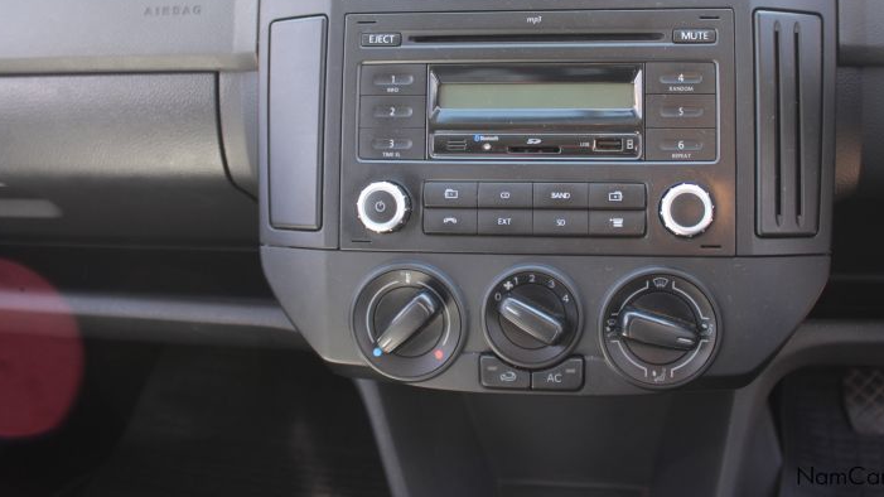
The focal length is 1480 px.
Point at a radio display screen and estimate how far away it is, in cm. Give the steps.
Pixel: (537, 97)
Edge pixels: (436, 100), (636, 97)
Span in pixels = √((636 - 436)² + (100 - 97)²) = 200 px
Actual span ≈ 9.3 cm
Distance = focal length × actual span / span in pixels = 1480 × 9.3 / 200 = 68.8 cm
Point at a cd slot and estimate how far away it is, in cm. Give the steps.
Pixel: (537, 39)
Edge pixels: (409, 39), (663, 37)
Span in pixels = √((663 - 409)² + (39 - 37)²) = 254 px
Actual span ≈ 11.8 cm
Distance = focal length × actual span / span in pixels = 1480 × 11.8 / 254 = 68.8 cm
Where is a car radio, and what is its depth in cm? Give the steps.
Pixel: (540, 130)
Edge pixels: (343, 134), (733, 134)
Span in pixels = 733 - 343 = 390 px
Actual span ≈ 18.0 cm
Distance = focal length × actual span / span in pixels = 1480 × 18.0 / 390 = 68.3 cm
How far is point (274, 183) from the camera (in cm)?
72.0
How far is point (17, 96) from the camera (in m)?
0.792
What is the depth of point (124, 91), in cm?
77.4
